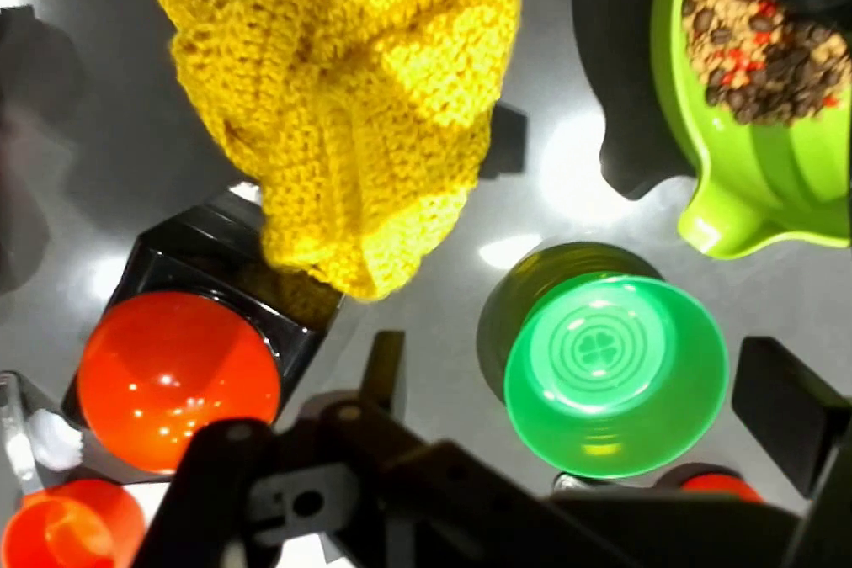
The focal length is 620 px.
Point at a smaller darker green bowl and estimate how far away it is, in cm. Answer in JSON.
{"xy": [612, 445], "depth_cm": 37.1}
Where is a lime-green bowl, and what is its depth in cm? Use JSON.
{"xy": [801, 179], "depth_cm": 31.8}
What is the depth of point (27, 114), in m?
0.33
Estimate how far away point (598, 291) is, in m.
0.36
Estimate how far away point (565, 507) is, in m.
0.09
